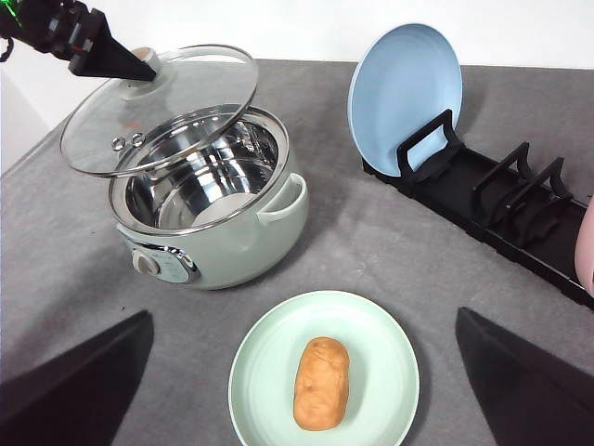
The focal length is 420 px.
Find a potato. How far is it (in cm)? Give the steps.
Location: (322, 383)
Endpoints: (294, 383), (348, 384)
Apparent size = √((348 − 294)² + (384 − 383)²) = 54 px
True size ≈ 5.3 cm
Distance from the camera = focal length × true size / apparent size = 420 × 5.3 / 54 = 41.2 cm
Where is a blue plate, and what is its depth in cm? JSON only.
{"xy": [406, 88], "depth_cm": 59.0}
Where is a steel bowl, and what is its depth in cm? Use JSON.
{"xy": [200, 181], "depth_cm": 63.3}
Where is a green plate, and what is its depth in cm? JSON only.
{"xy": [390, 373], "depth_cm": 44.5}
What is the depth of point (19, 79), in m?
1.402
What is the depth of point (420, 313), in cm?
48.8
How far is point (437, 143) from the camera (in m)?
0.620
